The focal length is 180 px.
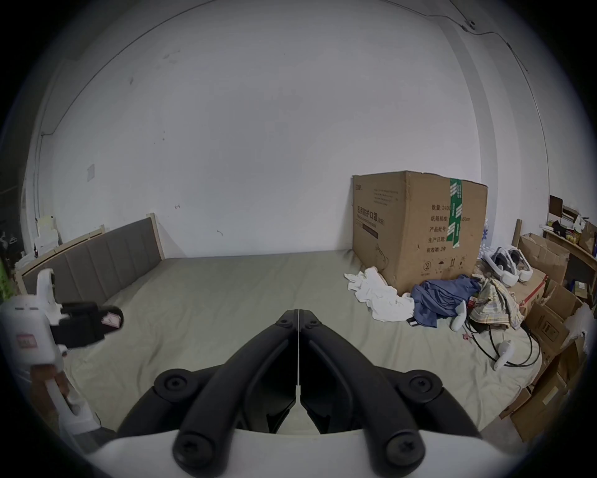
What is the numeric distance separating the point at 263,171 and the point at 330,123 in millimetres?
531

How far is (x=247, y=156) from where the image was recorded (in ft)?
3.358

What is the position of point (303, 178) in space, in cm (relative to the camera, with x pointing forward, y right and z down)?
(107.6, 3.5, -38.5)

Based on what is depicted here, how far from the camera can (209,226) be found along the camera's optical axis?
1160 millimetres

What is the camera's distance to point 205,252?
1.216 metres

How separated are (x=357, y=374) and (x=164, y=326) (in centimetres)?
74.5

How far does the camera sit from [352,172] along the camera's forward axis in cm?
106.5

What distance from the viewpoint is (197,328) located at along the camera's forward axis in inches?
20.17

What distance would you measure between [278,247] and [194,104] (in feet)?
4.053

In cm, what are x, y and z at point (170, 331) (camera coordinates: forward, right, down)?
(47.5, -46.3, 33.4)

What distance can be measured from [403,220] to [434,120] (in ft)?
3.915

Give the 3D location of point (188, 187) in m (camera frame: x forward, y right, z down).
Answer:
(1.070, -0.778, -0.371)

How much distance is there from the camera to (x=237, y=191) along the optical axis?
109.1 cm

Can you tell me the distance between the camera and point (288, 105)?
0.921m

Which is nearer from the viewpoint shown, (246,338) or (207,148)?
(246,338)

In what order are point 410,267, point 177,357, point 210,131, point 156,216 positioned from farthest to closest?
1. point 156,216
2. point 210,131
3. point 410,267
4. point 177,357

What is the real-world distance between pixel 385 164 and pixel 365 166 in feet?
0.499

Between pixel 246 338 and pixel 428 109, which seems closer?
pixel 246 338

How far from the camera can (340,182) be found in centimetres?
108.6

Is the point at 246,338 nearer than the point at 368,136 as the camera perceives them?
Yes

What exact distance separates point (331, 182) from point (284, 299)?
77.6 centimetres

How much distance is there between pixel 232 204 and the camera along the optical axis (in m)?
1.118

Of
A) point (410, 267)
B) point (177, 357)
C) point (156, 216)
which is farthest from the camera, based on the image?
point (156, 216)
